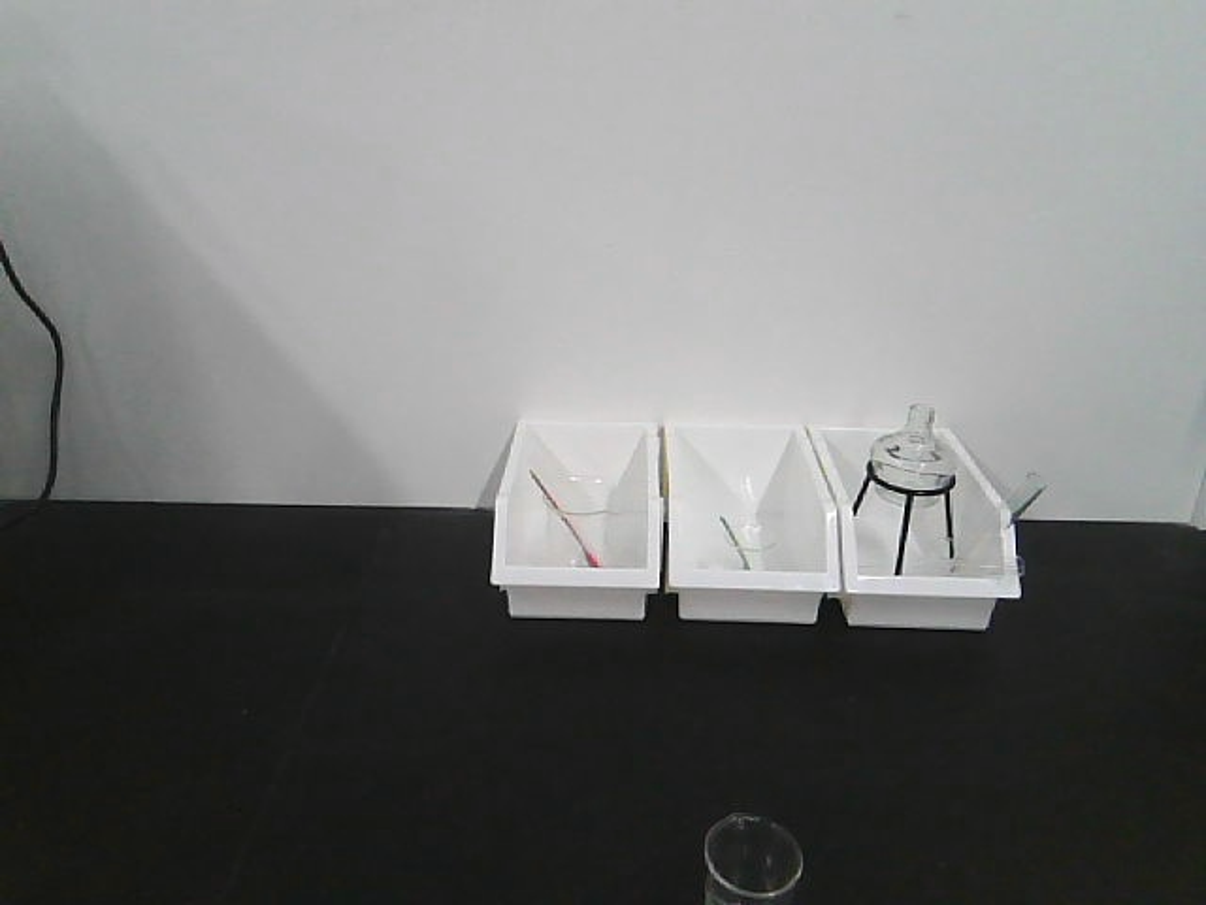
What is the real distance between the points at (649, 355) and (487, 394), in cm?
18.3
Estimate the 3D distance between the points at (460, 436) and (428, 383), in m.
0.070
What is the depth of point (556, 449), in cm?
103.2
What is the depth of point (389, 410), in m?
1.029
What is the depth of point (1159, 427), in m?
1.004
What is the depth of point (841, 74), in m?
0.879
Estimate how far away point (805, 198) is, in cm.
92.6
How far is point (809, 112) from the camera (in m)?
0.893
